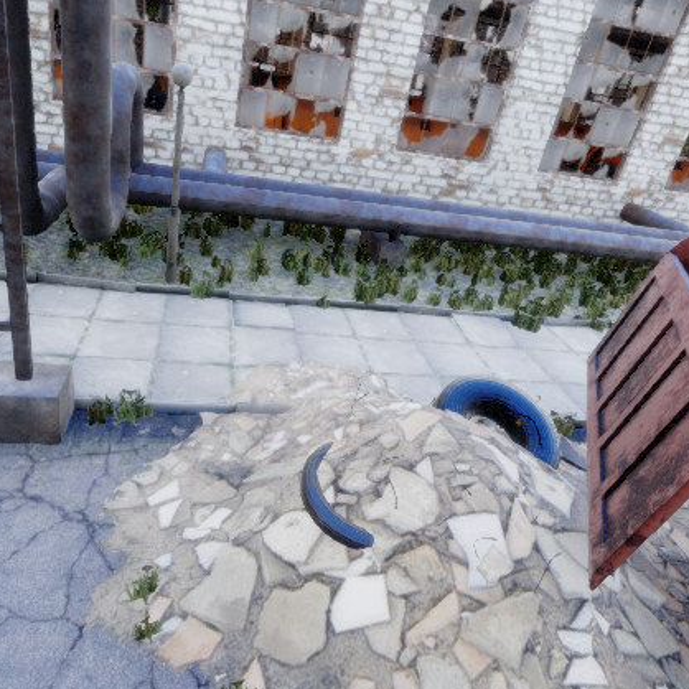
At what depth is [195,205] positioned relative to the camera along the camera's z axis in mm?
9872

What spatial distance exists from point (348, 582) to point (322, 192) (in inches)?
352

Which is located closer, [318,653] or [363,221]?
[318,653]

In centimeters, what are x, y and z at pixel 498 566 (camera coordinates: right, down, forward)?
(112, 162, 415)

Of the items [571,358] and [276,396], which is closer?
[276,396]

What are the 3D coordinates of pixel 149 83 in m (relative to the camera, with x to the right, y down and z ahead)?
(-7.08, -9.46, 17.87)

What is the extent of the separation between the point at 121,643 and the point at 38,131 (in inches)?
508

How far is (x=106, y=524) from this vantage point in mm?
4594

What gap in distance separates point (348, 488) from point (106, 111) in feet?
18.3

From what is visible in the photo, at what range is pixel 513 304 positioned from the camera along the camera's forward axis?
1079cm

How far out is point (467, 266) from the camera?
1197cm

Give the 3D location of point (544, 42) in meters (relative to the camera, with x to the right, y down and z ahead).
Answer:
(5.32, -8.13, 13.96)

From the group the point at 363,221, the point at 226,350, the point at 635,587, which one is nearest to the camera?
the point at 635,587

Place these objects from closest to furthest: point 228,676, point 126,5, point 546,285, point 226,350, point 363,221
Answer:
point 228,676 < point 226,350 < point 363,221 < point 546,285 < point 126,5

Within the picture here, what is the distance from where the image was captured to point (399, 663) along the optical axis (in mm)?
3922

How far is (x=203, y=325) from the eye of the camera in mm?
7822

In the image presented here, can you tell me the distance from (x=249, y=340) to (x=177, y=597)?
4.05 meters

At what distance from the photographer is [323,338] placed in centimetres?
823

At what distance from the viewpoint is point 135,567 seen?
4266 mm

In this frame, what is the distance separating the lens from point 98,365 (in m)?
6.43

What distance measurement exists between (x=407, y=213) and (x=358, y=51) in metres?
5.26

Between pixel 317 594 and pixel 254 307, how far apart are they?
5299 millimetres

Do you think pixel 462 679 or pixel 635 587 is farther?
pixel 635 587
